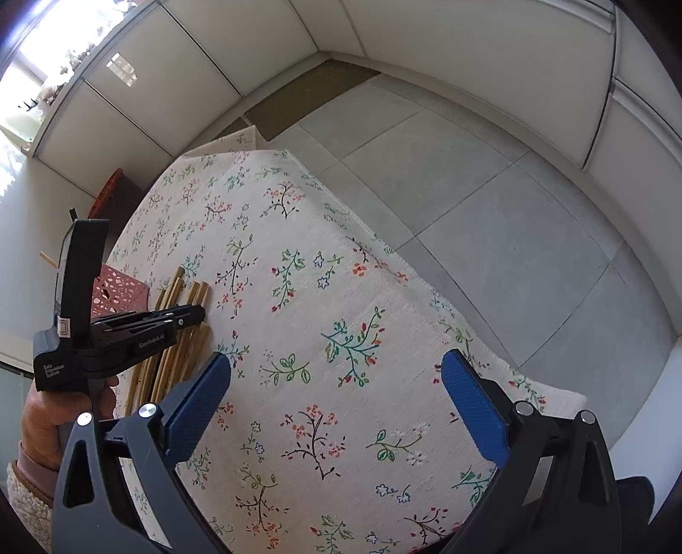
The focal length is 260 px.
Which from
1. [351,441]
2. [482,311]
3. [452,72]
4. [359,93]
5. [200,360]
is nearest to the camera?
[351,441]

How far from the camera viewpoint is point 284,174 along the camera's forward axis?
277 mm

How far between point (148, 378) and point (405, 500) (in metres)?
0.299

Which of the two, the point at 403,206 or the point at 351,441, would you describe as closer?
the point at 351,441

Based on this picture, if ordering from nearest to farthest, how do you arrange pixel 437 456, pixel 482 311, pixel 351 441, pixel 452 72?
pixel 437 456, pixel 351 441, pixel 482 311, pixel 452 72

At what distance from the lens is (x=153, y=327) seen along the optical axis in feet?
0.486

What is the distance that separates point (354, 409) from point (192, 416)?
110 millimetres

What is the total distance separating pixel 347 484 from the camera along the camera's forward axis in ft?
0.452

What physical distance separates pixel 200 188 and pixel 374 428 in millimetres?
379

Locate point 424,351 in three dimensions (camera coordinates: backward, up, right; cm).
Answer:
(-15.3, -4.4, 5.5)

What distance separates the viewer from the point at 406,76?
1.984ft

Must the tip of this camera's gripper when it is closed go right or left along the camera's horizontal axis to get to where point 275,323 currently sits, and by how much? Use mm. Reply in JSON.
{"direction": "left", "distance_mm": 49}

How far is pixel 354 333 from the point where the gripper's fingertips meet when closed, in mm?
48

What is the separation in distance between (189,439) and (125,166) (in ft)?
4.135

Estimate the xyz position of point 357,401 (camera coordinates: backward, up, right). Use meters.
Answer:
(-0.158, -0.078, 0.014)

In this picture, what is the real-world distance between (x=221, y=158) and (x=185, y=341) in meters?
0.278

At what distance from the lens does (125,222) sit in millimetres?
746

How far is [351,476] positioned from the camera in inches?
5.49

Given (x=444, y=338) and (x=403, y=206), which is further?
(x=403, y=206)

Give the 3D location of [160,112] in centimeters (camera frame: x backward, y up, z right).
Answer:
(-71.1, 68.2, -71.1)

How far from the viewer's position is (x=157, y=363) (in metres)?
0.244

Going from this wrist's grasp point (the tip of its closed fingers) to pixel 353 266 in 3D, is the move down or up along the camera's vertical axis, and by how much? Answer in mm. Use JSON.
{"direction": "up", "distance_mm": 47}

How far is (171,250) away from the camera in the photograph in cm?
30.8

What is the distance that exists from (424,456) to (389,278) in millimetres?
125

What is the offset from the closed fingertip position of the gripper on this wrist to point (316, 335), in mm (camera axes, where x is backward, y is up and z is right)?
(-57, -2, -15)

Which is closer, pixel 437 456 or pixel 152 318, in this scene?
pixel 437 456

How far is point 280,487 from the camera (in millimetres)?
152
